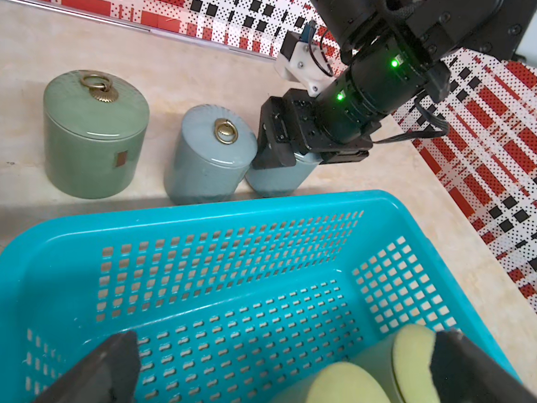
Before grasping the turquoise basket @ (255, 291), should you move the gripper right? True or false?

False.

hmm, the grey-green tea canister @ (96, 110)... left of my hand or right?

Left.

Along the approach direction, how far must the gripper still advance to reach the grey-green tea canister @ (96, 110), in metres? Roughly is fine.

0.20 metres.

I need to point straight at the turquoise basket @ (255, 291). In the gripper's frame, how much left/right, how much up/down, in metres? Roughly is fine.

Left by 0.03 metres / down by 0.17 metres.

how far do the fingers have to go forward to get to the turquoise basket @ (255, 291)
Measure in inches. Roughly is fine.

7 inches.

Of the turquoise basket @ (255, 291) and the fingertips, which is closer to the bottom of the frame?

The fingertips.

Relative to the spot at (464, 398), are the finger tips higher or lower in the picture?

Higher.

